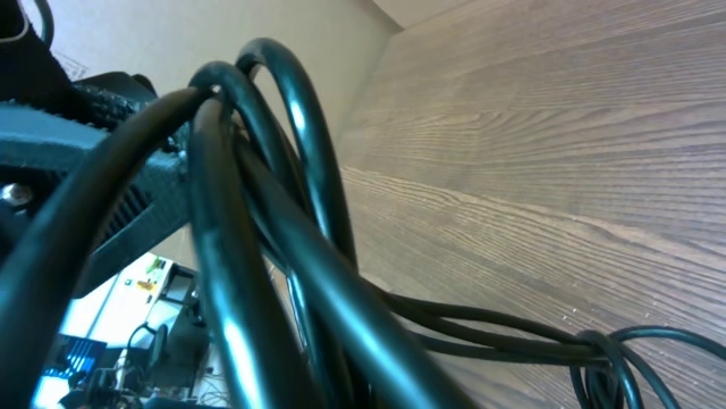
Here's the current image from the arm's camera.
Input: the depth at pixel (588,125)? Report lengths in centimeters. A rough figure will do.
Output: 39 cm.
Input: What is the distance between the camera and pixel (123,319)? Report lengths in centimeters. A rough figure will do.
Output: 341 cm.
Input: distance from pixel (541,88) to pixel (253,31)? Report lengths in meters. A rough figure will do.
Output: 0.64 m.
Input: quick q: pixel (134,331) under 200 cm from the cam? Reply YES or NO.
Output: NO.
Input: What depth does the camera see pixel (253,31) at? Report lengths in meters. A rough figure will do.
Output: 0.83 m.
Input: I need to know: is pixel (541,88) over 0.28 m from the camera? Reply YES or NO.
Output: YES.
